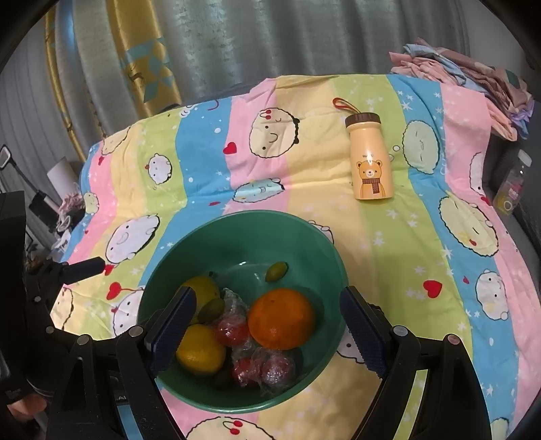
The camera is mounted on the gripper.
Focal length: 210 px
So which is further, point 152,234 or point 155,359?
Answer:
point 152,234
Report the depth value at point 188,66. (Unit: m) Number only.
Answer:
0.559
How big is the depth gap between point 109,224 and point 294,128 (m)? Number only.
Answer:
0.118
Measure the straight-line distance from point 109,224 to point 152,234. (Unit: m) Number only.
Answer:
0.218
